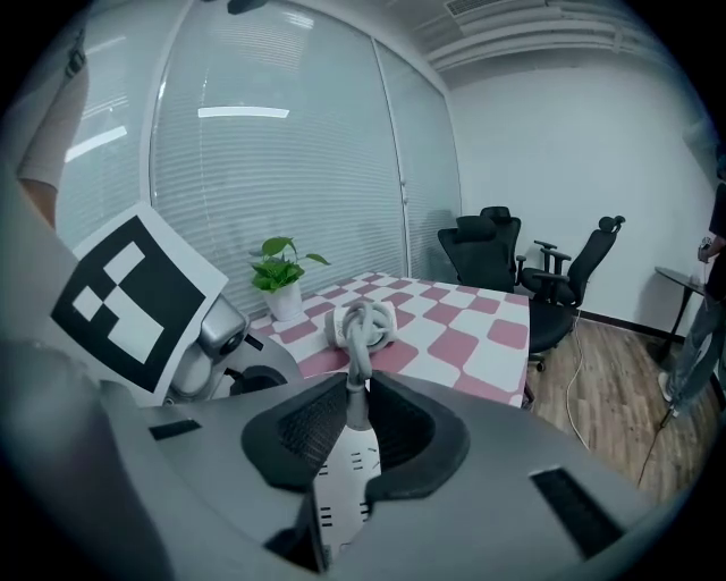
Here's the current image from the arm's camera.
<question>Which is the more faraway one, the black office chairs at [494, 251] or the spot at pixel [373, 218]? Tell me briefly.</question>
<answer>The black office chairs at [494, 251] is further away.</answer>
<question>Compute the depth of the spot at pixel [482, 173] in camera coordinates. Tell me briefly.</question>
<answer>Its depth is about 139.2 centimeters.</answer>
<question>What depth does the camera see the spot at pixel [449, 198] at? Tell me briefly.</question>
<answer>Looks like 135.1 centimeters.</answer>
